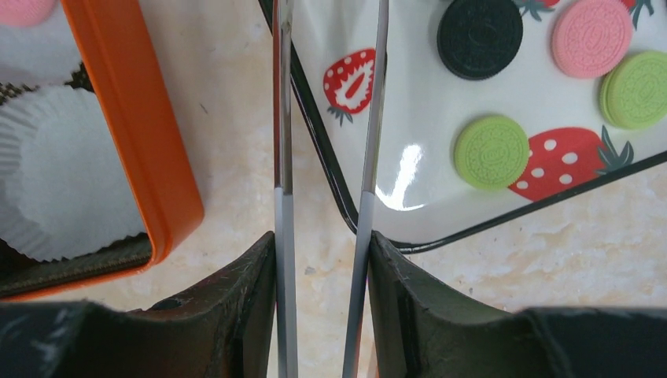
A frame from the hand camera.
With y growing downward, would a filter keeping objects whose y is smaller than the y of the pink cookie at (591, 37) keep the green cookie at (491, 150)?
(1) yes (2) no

2

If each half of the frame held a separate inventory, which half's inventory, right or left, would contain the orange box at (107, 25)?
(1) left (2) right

1

